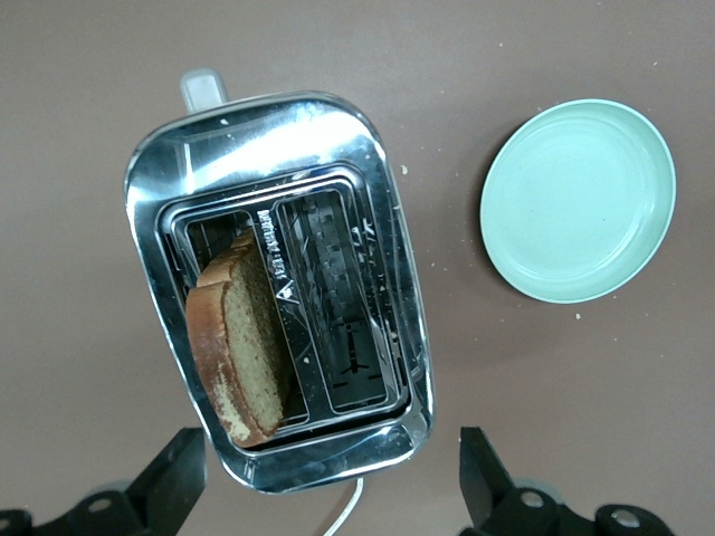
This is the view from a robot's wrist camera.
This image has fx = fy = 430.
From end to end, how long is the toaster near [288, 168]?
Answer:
around 245 millimetres
